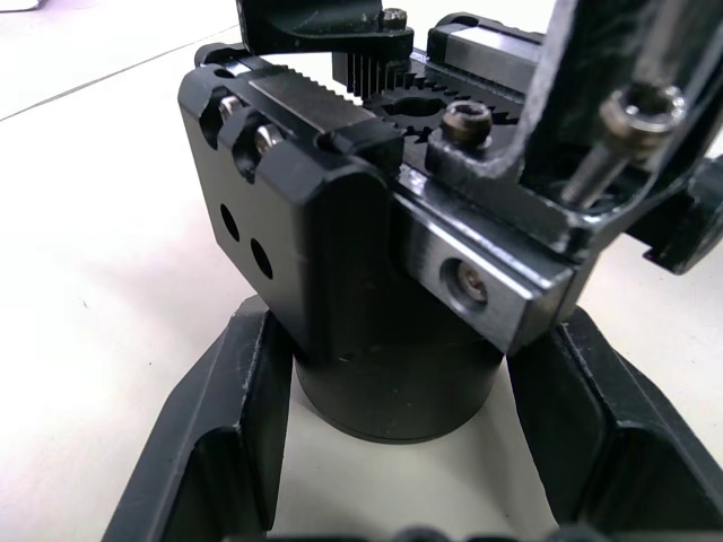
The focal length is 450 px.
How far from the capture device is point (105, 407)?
0.300ft

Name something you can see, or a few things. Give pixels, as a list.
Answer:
- screw (641, 110)

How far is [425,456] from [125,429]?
60 mm

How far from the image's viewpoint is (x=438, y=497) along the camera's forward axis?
80 millimetres

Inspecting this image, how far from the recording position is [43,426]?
0.291 feet

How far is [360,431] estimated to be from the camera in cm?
8.5

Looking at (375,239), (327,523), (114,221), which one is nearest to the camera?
(375,239)

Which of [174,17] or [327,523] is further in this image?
[174,17]

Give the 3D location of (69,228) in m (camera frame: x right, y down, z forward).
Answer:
(-0.087, -0.012, 0.132)

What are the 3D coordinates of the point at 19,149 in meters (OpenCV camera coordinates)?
(-0.129, -0.045, 0.167)

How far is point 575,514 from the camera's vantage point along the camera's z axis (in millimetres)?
64

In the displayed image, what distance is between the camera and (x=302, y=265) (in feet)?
0.176

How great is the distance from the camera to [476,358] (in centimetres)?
7.4

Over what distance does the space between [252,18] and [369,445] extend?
0.078 metres

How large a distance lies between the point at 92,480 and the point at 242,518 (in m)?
0.038

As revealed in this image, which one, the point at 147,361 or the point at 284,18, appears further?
the point at 147,361

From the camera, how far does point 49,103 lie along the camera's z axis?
7.66 inches
